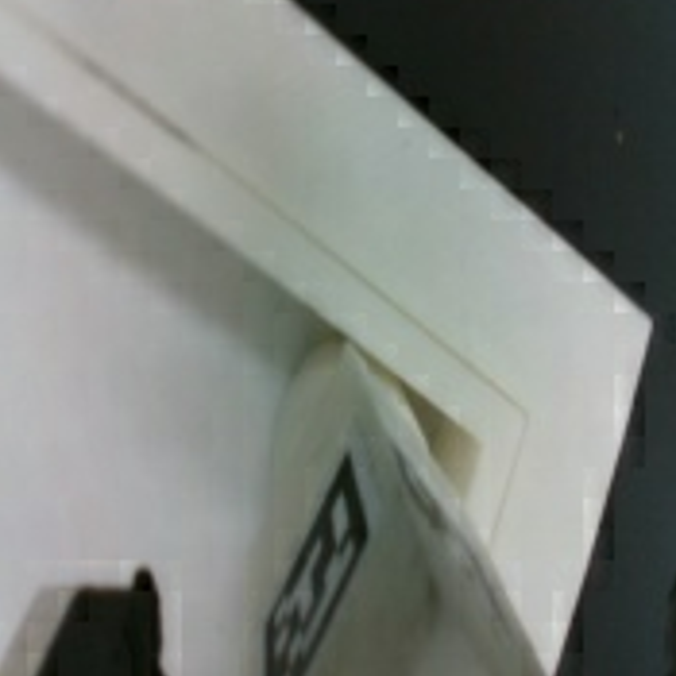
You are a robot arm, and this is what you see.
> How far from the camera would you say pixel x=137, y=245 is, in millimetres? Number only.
132
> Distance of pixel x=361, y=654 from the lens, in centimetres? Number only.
7
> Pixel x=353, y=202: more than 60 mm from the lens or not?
yes
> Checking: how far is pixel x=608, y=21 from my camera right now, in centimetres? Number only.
14
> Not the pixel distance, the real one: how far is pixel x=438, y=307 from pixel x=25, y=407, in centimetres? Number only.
9
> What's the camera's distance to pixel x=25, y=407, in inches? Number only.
5
